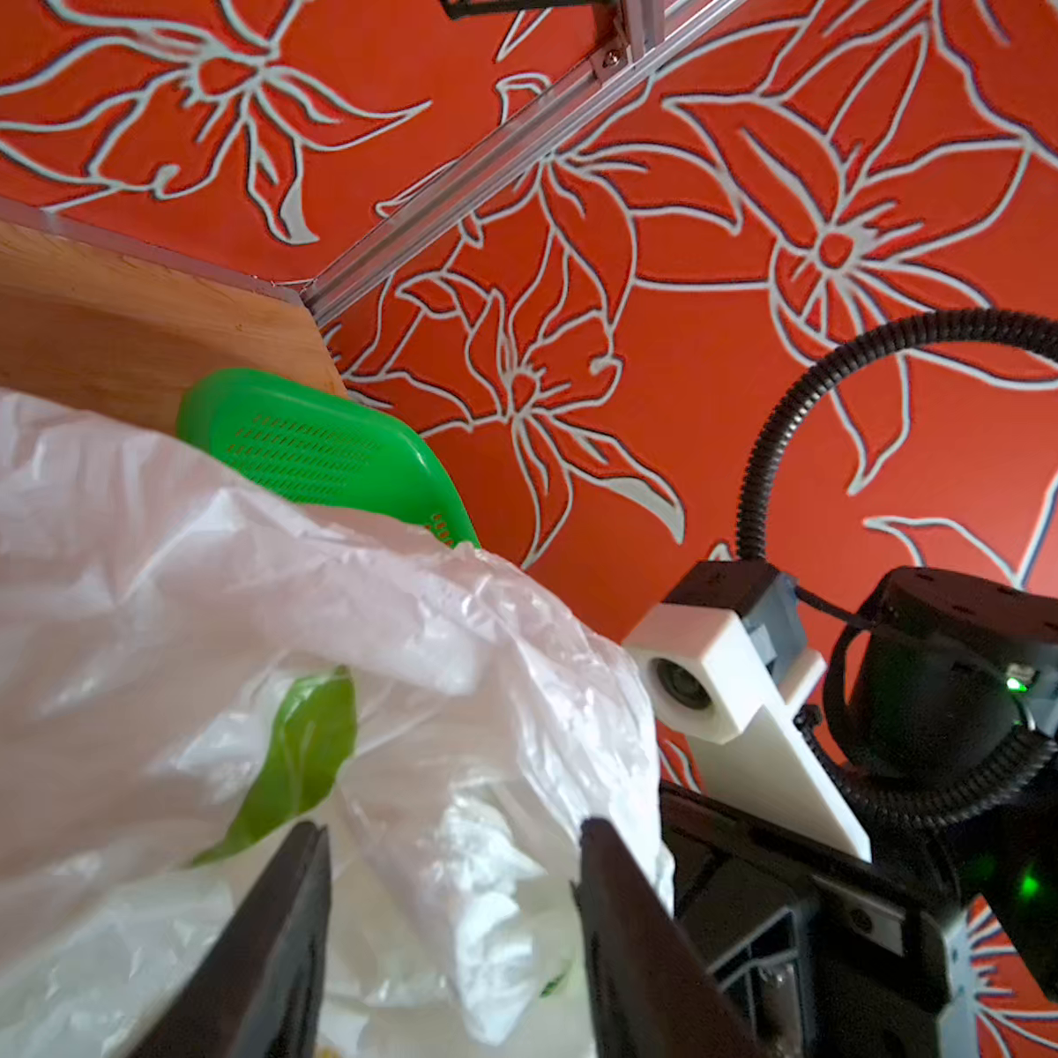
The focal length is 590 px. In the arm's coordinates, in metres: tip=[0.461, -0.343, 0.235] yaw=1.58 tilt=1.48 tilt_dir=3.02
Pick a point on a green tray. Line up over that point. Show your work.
Green tray: at (332, 453)
Spot straight below the gripper: left of the picture
Gap right in the picture ≈ 0.042 m
Gap up in the picture ≈ 0.305 m
Picture right, in the arm's axes = (cos(yaw), sin(yaw)) = (cos(1.58), sin(1.58)) = (-0.009, 1.000)
Picture up, in the arm's axes = (-sin(yaw), cos(yaw)) = (-1.000, -0.009)
Move = gap right × picture right + gap up × picture up = 0.042 × (-0.009, 1.000) + 0.305 × (-1.000, -0.009) = (-0.305, 0.039) m
Target = tip + move = (0.461, -0.343) + (-0.305, 0.039) = (0.156, -0.304) m
Distance to move = √((-0.305)² + 0.039²) = 0.307 m
Lined up before moving (within 0.02 m)? 0.307 ≥ 0.02, so no
